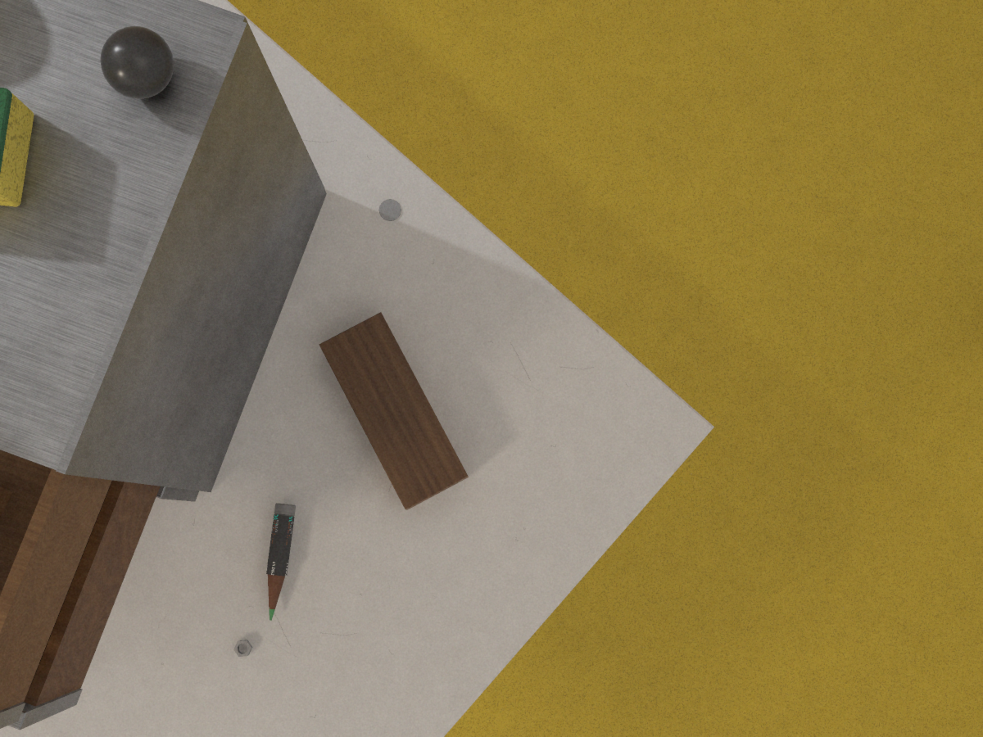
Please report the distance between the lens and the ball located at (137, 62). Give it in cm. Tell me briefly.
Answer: Around 67.8cm.
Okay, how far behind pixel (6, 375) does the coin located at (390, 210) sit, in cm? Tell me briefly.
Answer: Just about 39.4cm.
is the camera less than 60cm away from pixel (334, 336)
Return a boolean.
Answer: False
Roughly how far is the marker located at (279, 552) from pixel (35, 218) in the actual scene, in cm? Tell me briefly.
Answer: About 41.5cm, straight-line.
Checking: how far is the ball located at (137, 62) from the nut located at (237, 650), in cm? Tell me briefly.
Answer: Looks like 53.9cm.
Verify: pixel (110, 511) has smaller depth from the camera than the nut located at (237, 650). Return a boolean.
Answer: True
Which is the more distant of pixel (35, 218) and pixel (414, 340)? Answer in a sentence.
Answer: Pixel (414, 340), it's more distant.
